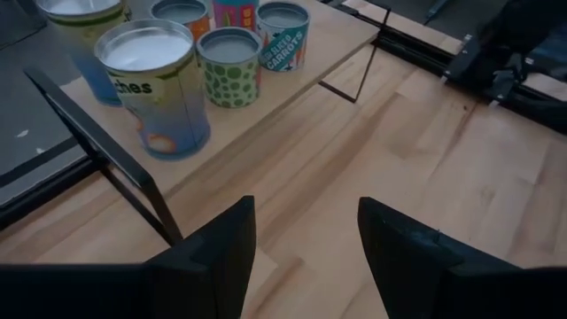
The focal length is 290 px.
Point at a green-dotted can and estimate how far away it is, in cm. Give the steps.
Pixel: (229, 45)
Edge pixels: (229, 27), (229, 107)
Size in the image = 107 - 27 = 80 px
Physical size ≈ 8.1 cm
Depth = focal length * physical size / size in the image = 290 * 8.1 / 80 = 29.4 cm
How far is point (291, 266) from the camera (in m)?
0.364
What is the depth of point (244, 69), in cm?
27.3
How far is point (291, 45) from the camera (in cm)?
32.8
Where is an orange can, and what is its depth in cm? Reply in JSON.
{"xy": [186, 12], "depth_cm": 32.2}
